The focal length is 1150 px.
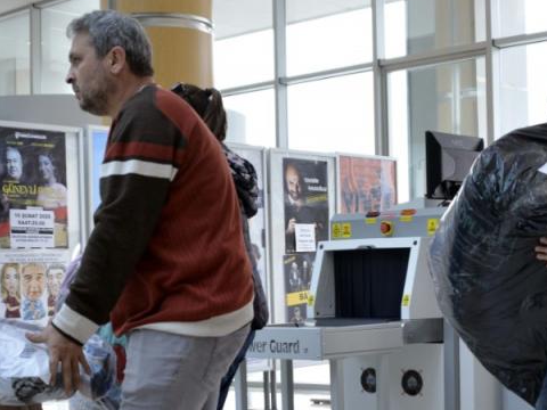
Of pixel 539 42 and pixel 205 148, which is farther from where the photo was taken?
pixel 539 42

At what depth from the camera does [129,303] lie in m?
2.46

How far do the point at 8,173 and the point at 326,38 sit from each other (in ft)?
12.1

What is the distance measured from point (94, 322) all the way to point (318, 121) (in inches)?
257

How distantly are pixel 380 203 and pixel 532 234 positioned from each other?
4.67 m

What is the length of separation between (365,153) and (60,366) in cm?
623

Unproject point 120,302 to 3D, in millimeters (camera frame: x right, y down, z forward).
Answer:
(-323, 208, 2485)

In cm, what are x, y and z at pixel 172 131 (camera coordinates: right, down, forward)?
(-21, -15, 241)

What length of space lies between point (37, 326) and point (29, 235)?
3.32 metres

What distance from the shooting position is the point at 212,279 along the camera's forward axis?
2.44 m

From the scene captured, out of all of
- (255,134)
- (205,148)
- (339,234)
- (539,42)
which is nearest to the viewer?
(205,148)

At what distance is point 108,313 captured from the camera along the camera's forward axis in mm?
2365

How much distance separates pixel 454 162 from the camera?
486 cm

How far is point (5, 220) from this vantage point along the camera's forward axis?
5.66m

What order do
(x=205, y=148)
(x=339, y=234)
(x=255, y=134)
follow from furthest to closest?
(x=255, y=134), (x=339, y=234), (x=205, y=148)

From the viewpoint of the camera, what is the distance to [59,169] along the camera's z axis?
5.90 meters

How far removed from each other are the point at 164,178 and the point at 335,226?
2391 mm

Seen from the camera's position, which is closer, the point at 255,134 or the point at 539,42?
the point at 539,42

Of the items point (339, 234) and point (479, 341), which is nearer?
point (479, 341)

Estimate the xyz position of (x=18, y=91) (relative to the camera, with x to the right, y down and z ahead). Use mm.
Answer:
(-2443, -1092, 11426)

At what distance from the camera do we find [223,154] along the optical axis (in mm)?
2665

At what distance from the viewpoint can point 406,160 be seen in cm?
816

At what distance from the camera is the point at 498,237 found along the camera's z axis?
272 cm
